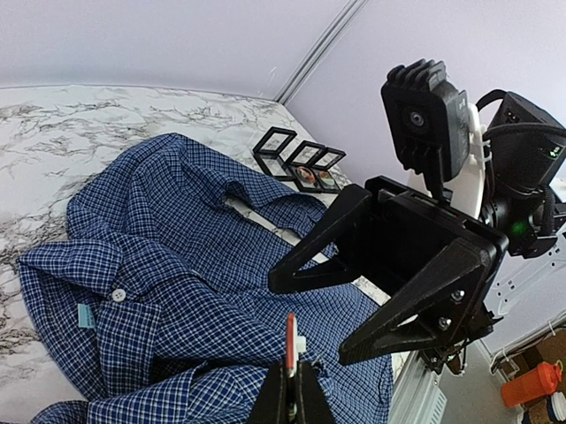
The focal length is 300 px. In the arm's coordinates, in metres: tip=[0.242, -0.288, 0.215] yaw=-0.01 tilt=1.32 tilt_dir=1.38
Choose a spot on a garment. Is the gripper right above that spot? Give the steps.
Garment: pixel (168, 267)
Going straight down, the gripper lands at: (193, 408)
Error right in the image ≈ -0.035 m
Error up in the image ≈ 0.113 m
Image right, in the arm's axes = (cos(yaw), sin(yaw)) = (cos(-0.01), sin(-0.01)) = (1.000, -0.010)
Image up, in the arm's axes = (-sin(yaw), cos(yaw)) = (0.010, 1.000)
Move = error right × image right + error up × image up = -0.035 × (1.000, -0.010) + 0.113 × (0.010, 1.000) = (-0.034, 0.113) m
Target = tip + move = (0.242, -0.288) + (-0.034, 0.113) = (0.208, -0.175) m
Length of the move = √((-0.034)² + 0.113²) = 0.118 m
Lined up (within 0.02 m)? 0.118 ≥ 0.02, so no
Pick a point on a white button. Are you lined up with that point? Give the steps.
White button: pixel (118, 295)
Going straight down, the gripper lands at: (193, 408)
Error right in the image ≈ -0.066 m
Error up in the image ≈ 0.080 m
Image right, in the arm's axes = (cos(yaw), sin(yaw)) = (cos(-0.01), sin(-0.01)) = (1.000, -0.010)
Image up, in the arm's axes = (-sin(yaw), cos(yaw)) = (0.010, 1.000)
Move = error right × image right + error up × image up = -0.066 × (1.000, -0.010) + 0.080 × (0.010, 1.000) = (-0.065, 0.081) m
Target = tip + move = (0.242, -0.288) + (-0.065, 0.081) = (0.177, -0.207) m
Length of the move = √((-0.065)² + 0.081²) = 0.104 m
Lined up (within 0.02 m)? 0.104 ≥ 0.02, so no
